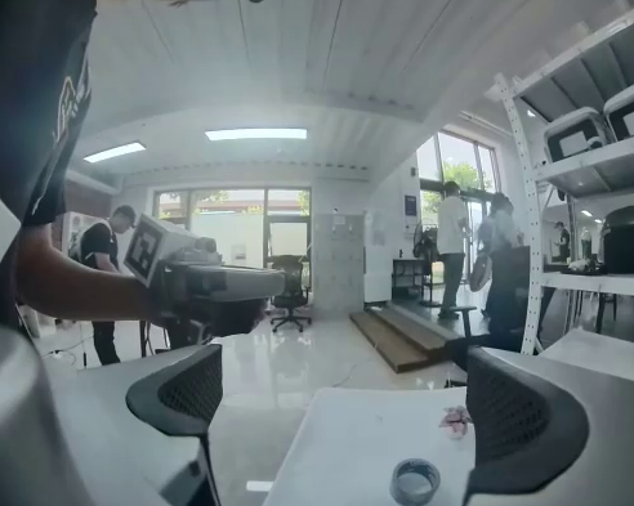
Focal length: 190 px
Q: From where this photo was taken, how far away is point (367, 164)? Tell me briefly.
A: About 3.29 m from the camera.
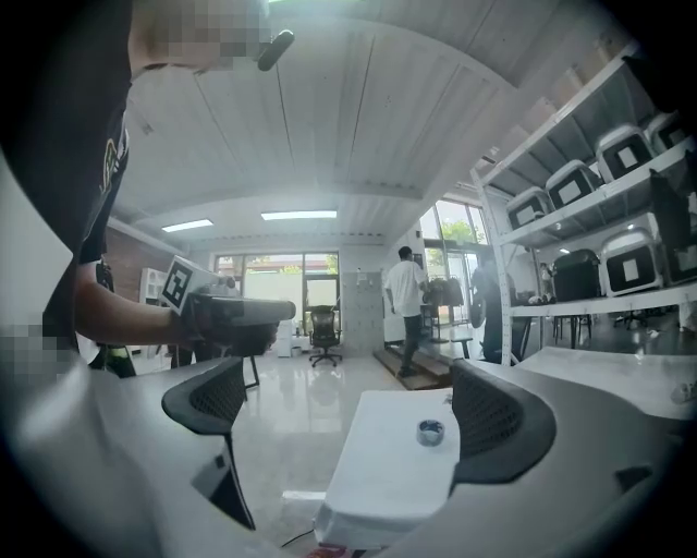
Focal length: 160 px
Q: From where this photo was taken, how far away is point (386, 360)? Tell me briefly.
A: About 2.72 m from the camera.
